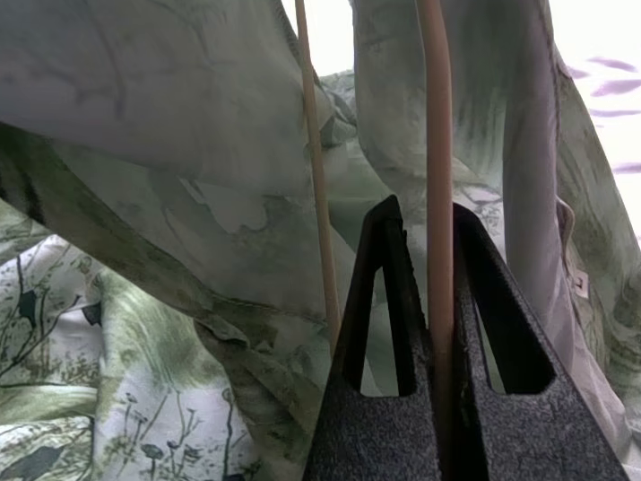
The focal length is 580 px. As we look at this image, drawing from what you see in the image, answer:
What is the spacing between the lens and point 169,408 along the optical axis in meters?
0.251

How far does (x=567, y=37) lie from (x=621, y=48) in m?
0.046

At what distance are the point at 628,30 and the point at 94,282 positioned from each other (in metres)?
0.458

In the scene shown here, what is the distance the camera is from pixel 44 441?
239 millimetres

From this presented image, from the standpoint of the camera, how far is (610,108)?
15.89 inches

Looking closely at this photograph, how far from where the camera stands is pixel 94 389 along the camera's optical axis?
29.6 cm

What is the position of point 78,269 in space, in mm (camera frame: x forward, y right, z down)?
(346, -138, 17)

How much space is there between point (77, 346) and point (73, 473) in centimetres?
11.1

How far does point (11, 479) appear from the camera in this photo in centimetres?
22.9

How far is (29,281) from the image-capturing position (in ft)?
1.040

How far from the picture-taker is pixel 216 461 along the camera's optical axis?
234 millimetres

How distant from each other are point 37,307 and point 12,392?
0.046 meters

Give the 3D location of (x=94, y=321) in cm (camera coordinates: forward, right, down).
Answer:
(32.7, -12.2, 4.4)

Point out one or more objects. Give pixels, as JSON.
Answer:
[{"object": "hanger", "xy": [438, 111]}]

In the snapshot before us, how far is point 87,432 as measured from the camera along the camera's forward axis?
9.72 inches
